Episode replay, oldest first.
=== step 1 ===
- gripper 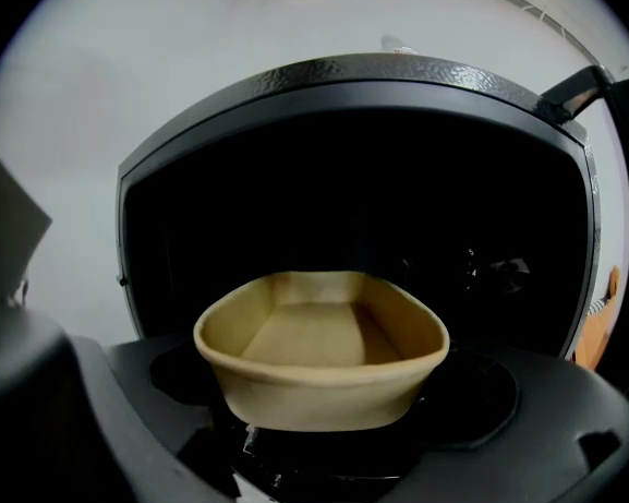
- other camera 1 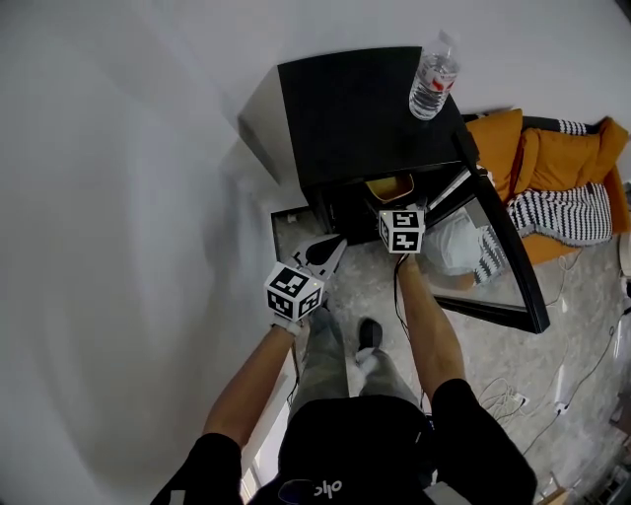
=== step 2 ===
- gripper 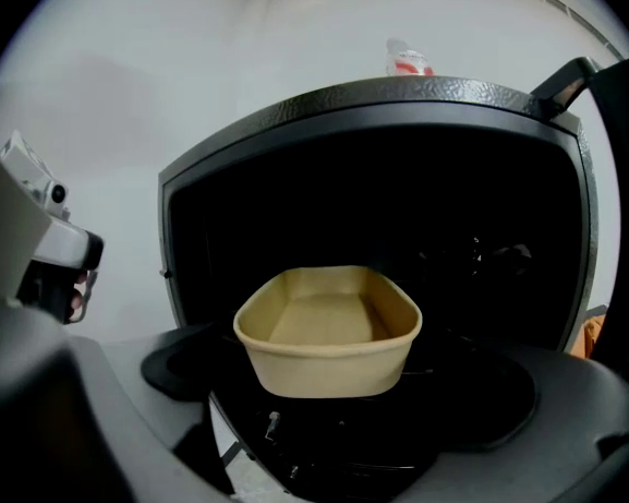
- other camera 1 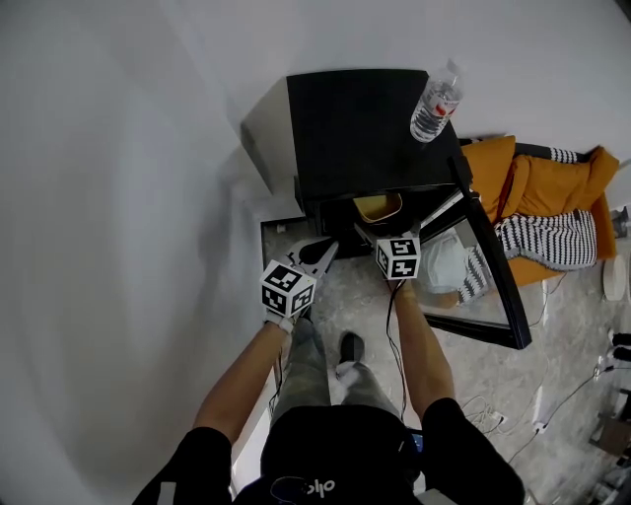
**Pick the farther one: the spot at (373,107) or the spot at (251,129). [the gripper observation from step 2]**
I'd go with the spot at (251,129).

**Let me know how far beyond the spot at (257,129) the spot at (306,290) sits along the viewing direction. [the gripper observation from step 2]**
Just about 6.2 cm.

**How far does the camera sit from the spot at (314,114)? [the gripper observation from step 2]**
I'd say 7.5 cm.

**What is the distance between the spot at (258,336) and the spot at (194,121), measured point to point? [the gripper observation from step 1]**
I get 15.4 cm.

